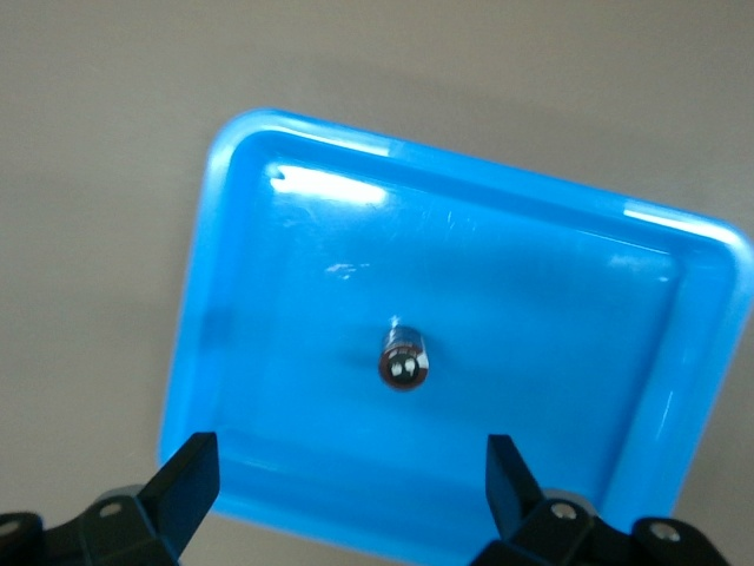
- If the camera pans steadily, which direction, left or right, keeps the blue tray at (x=236, y=155) in view the longest?
- Left.
- Because of the blue tray at (x=236, y=155), which side of the frame is the risky lane, right or left?
- Left.
